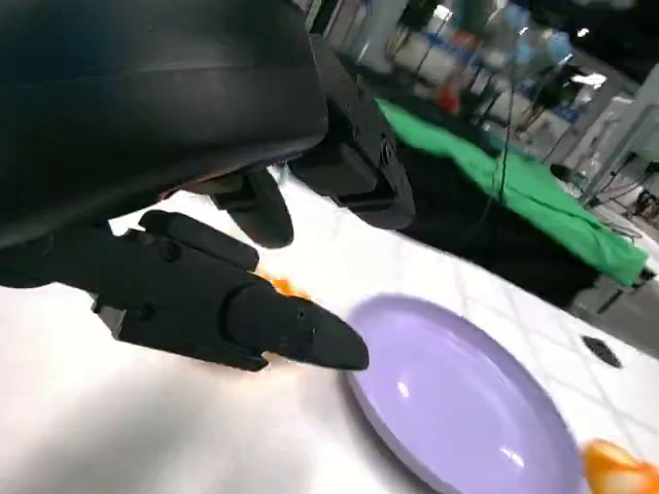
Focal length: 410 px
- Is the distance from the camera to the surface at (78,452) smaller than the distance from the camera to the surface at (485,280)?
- yes
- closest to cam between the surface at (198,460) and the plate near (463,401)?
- the surface at (198,460)
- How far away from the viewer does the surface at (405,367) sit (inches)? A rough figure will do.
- ~13 inches
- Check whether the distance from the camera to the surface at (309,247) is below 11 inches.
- no
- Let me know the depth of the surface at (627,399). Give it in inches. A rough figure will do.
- ~19 inches
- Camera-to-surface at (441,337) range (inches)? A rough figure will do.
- ~15 inches
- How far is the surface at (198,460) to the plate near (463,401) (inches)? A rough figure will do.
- ~8 inches
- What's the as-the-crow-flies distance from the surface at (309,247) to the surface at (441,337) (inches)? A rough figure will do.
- ~6 inches
